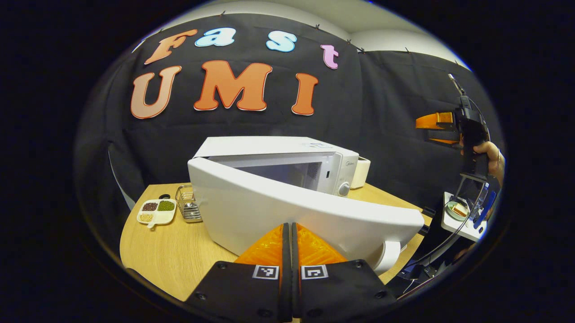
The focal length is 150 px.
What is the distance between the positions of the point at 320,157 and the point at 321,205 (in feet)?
0.76

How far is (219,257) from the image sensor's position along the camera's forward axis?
0.25 m

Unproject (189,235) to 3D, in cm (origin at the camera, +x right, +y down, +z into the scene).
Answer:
(-28.3, 23.4, 29.2)

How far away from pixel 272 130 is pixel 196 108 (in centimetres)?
42.3

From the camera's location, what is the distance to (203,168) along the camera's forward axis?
7.47 inches

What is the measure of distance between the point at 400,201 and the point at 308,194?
2.067 ft

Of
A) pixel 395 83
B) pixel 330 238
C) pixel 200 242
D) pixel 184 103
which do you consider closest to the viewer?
pixel 330 238

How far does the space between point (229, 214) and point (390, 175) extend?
109.3 centimetres

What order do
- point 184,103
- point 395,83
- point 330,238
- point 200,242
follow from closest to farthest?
point 330,238
point 200,242
point 184,103
point 395,83

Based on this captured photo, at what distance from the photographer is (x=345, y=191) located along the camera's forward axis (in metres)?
0.38

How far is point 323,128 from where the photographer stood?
917 mm

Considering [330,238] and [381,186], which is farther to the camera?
[381,186]

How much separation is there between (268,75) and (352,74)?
30.00 inches

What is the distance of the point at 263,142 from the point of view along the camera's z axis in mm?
403

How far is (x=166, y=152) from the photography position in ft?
1.76

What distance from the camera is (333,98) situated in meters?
0.87

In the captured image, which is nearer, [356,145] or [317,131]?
[317,131]

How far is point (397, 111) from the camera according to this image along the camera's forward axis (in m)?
0.78

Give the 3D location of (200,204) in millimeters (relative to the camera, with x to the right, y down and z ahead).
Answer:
(-170, 89, 232)

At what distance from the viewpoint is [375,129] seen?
95.7 cm

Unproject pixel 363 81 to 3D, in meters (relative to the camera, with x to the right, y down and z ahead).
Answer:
(0.678, -0.841, 0.952)

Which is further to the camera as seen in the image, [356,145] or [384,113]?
[356,145]

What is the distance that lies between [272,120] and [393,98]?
3.146 ft
